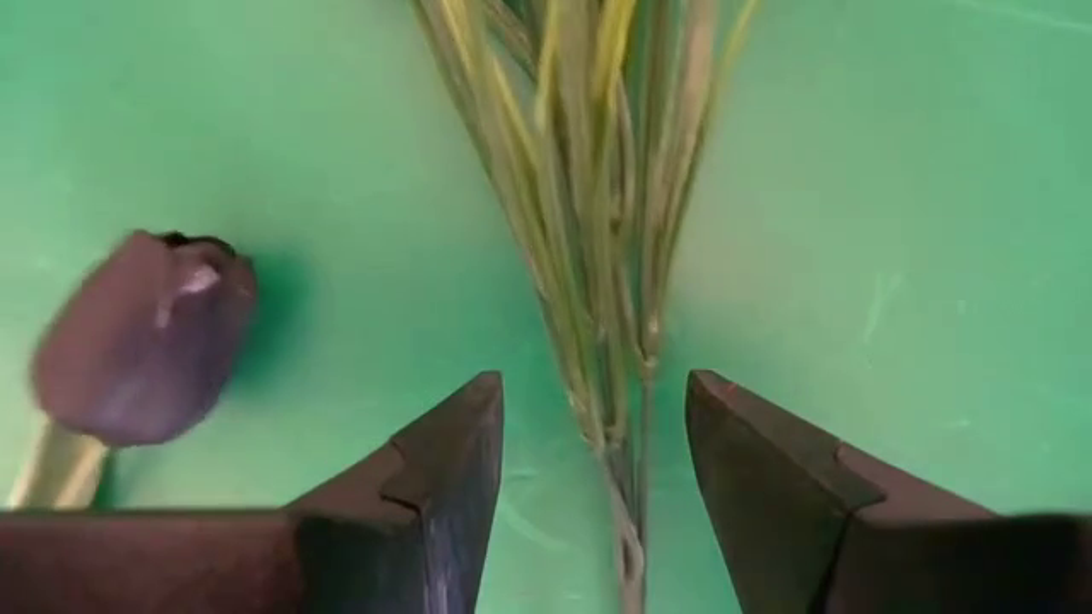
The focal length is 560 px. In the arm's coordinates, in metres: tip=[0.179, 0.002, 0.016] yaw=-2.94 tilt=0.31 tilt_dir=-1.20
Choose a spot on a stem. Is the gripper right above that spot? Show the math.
Stem: pixel (58, 480)
Going straight down, the gripper lands at: (595, 388)
Offset right in the picture ~ -0.125 m
Offset up in the picture ~ -0.024 m
Picture right, in the arm's axes = (cos(yaw), sin(yaw)) = (cos(-2.94), sin(-2.94)) = (-0.980, -0.200)
Picture up, in the arm's axes = (-sin(yaw), cos(yaw)) = (0.200, -0.980)
Move = offset right * picture right + offset up * picture up = -0.125 * (-0.980, -0.200) + (-0.024) * (0.200, -0.980) = (0.118, 0.049) m
Target = tip + move = (0.179, 0.002) + (0.118, 0.049) = (0.297, 0.051) m
Distance to move = sqrt(0.118**2 + 0.049**2) = 0.128 m
Lined up (within 0.02 m)? 0.128 >= 0.02, so no
